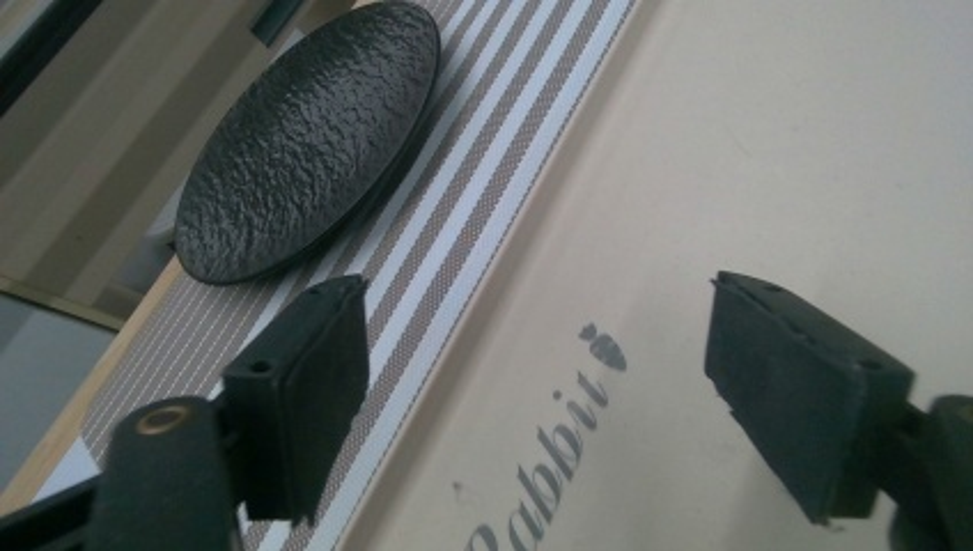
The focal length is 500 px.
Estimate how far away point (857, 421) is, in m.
0.064
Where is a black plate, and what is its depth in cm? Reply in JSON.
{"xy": [301, 154], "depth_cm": 30.8}
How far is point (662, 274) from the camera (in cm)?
16.3
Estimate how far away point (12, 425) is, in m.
1.066
